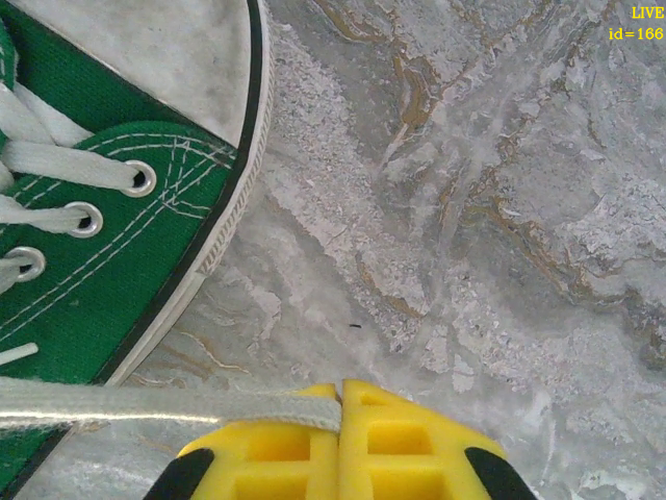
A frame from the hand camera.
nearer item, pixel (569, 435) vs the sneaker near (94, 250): sneaker near (94, 250)
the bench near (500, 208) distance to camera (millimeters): 182
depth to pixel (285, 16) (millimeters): 151
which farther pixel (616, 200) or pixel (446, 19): pixel (616, 200)
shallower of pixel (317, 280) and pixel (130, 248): pixel (130, 248)
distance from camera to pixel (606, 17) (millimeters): 203
